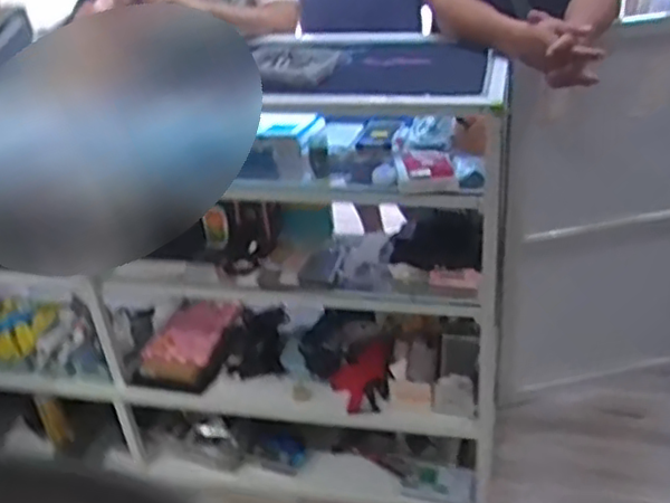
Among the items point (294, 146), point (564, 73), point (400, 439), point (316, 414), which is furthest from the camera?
point (400, 439)

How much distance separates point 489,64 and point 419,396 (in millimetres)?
755

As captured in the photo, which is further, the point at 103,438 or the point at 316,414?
the point at 103,438

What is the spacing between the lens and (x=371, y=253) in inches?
68.58

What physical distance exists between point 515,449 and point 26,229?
4.536 feet

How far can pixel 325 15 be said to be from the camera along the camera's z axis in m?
2.076

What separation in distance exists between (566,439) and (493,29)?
1.108m

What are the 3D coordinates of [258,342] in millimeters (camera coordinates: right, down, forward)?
(-197, 237, 1884)

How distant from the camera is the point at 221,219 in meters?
1.738

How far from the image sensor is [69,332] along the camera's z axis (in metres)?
1.865

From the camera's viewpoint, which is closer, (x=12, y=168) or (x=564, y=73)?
(x=564, y=73)

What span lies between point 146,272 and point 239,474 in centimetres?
57.5

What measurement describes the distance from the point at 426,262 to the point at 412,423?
0.372m

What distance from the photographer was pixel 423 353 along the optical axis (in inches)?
68.56

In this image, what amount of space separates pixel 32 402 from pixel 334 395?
0.845 meters

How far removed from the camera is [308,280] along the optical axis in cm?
156.9

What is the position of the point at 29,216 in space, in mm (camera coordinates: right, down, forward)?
(-775, -89, 1867)

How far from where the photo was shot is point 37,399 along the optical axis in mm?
1891

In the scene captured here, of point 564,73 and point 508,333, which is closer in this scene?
point 564,73

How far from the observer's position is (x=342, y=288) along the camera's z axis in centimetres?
160.4

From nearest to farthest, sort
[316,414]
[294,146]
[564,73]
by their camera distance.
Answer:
[564,73], [294,146], [316,414]

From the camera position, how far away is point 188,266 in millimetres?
1797

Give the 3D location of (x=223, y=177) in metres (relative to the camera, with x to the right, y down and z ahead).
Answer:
(-0.256, -0.171, 1.684)
